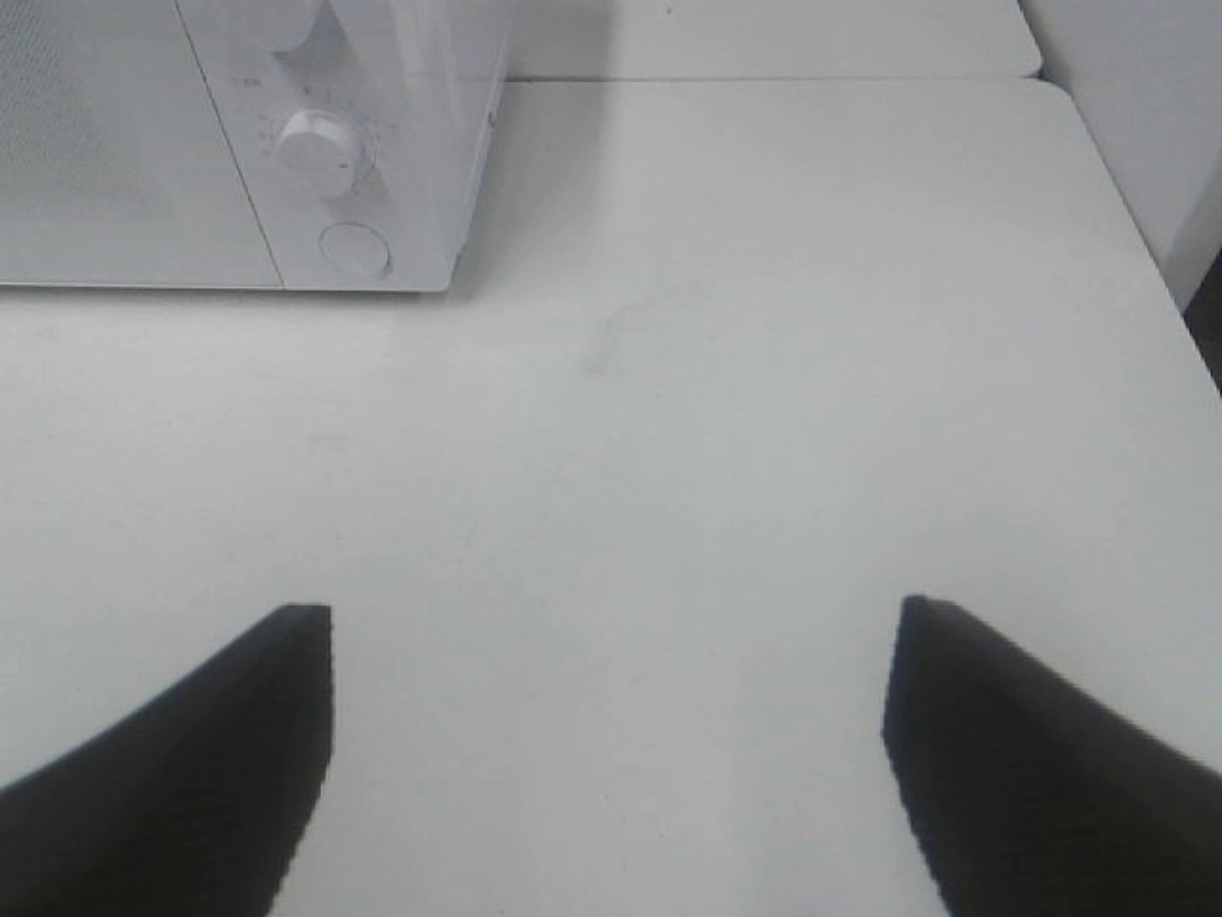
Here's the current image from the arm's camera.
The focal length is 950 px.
The direction the round button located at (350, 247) must move sideways to be horizontally centred in the image is right.
As the camera sees it, getting the microwave located at (243, 144) to the round button located at (350, 247) takes a move of 3.9 cm right, 4.1 cm down and 4.4 cm forward.
